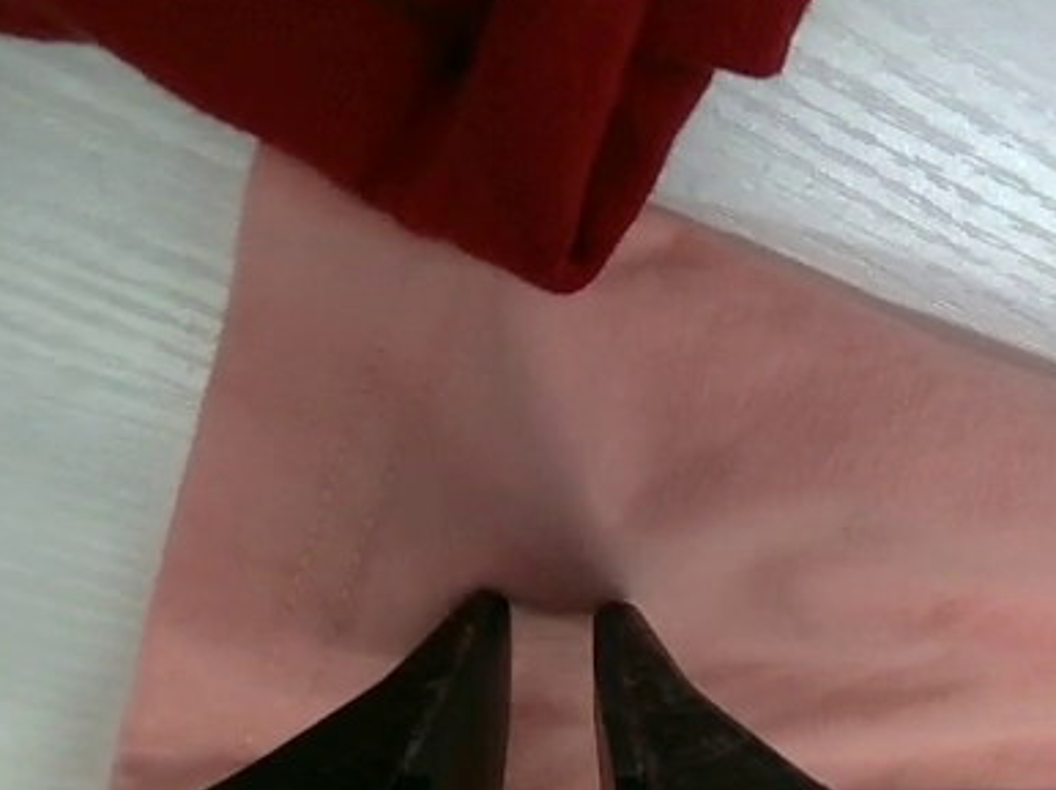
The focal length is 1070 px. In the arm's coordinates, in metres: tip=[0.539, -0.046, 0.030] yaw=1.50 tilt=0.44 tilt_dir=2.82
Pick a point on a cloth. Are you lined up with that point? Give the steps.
Cloth: at (480, 20)
Going straight down, the gripper lands at: (544, 607)
Gap right in the image ≈ -0.005 m
Gap up in the image ≈ 0.077 m
Image right, in the arm's axes = (cos(yaw), sin(yaw)) = (cos(1.50), sin(1.50)) = (0.071, 0.997)
Image up, in the arm's axes = (-sin(yaw), cos(yaw)) = (-0.997, 0.071)
Move = gap right * image right + gap up * image up = -0.005 * (0.071, 0.997) + 0.077 * (-0.997, 0.071) = (-0.077, 0.000) m
New position = tip + move = (0.539, -0.046) + (-0.077, 0.000) = (0.462, -0.046) m
Distance to move = sqrt((-0.077)^2 + 0.000^2) = 0.077 m
Lined up (within 0.02 m)? 0.077 >= 0.02, so no
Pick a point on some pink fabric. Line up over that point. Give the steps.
Pink fabric: at (953, 572)
Going straight down, the gripper lands at: (544, 607)
Gap right in the image ≈ 0.059 m
Gap up in the image ≈ 0.002 m
Image right, in the arm's axes = (cos(yaw), sin(yaw)) = (cos(1.50), sin(1.50)) = (0.071, 0.997)
Image up, in the arm's axes = (-sin(yaw), cos(yaw)) = (-0.997, 0.071)
Move = gap right * image right + gap up * image up = 0.059 * (0.071, 0.997) + 0.002 * (-0.997, 0.071) = (0.002, 0.059) m
New position = tip + move = (0.539, -0.046) + (0.002, 0.059) = (0.541, 0.013) m
Distance to move = sqrt(0.002^2 + 0.059^2) = 0.059 m
Already lined up (within 0.02 m)? 0.059 >= 0.02, so no
